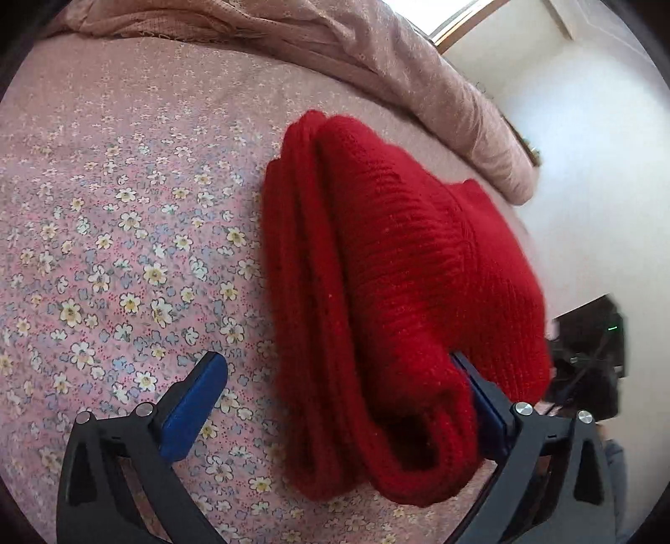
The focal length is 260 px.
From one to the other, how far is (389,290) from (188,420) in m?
0.085

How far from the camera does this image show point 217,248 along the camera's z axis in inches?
4.81

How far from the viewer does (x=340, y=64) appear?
0.334m

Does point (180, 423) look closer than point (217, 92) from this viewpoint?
Yes

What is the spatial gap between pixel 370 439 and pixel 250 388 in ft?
0.188

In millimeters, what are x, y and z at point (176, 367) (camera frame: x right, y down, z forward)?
(-66, 36, 89)

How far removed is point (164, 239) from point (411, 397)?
0.418ft

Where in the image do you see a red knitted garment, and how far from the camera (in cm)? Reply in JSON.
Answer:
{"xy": [389, 260], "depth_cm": 9.5}

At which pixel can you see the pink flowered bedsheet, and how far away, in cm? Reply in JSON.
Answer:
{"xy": [125, 234], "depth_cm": 9.3}

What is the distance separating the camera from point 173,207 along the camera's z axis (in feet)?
0.376

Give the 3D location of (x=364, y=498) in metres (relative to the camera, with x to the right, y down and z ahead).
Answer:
(0.017, 0.124, 0.107)

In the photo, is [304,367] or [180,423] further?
[304,367]

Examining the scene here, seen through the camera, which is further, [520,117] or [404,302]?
[520,117]

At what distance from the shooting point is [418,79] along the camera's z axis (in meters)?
0.372

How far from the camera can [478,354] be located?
0.104 metres

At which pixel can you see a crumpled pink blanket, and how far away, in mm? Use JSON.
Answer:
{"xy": [377, 67], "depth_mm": 337}

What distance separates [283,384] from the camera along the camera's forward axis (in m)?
0.114

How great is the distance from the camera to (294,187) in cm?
12.4

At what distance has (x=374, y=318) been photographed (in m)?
0.091

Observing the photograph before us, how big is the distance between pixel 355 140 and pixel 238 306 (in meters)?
0.097
